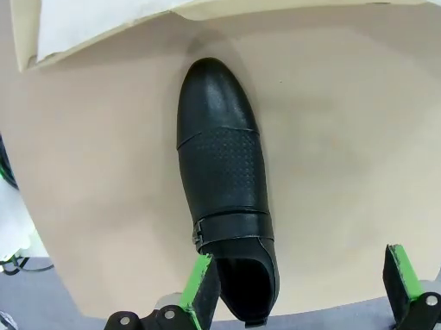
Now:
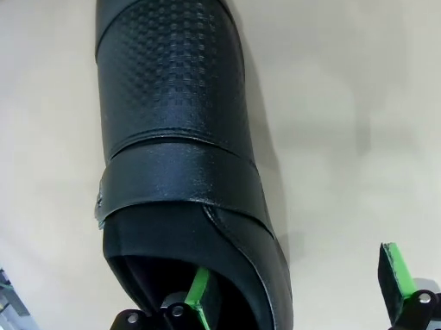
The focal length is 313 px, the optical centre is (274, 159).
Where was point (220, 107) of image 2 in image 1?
[254, 193]
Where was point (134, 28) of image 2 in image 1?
[209, 145]
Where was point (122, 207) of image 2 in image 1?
[217, 240]
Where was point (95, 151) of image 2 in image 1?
[155, 187]
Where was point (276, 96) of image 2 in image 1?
[272, 170]
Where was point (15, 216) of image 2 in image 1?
[71, 221]
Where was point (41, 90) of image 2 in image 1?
[113, 143]
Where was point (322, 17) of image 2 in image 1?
[303, 131]
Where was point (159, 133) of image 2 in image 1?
[231, 208]
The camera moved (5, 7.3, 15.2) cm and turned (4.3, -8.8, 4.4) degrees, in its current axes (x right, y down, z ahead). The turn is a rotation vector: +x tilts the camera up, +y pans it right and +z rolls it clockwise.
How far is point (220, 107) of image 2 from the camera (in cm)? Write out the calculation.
In image 1: (254, 193)
Lens distortion: small
With the camera's turn undone = (254, 193) rotated by (-4.3, 8.8, -4.4) degrees = (306, 217)
Parallax in y = 217 - 107 = 110 px
Pixels from centre = 217 - 159 = 58 px
Depth = (focal length * move down - pixels from centre * move ahead) / parallax = (313 * 7.3 - 58 * 15.2) / 110 = (2284.9 - 881.6) / 110 = 1403.3 / 110 = 12.8 cm
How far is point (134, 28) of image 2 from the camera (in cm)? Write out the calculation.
In image 1: (209, 145)
Lens distortion: too large to triangulate
Depth by eye ≈ 12.6 cm
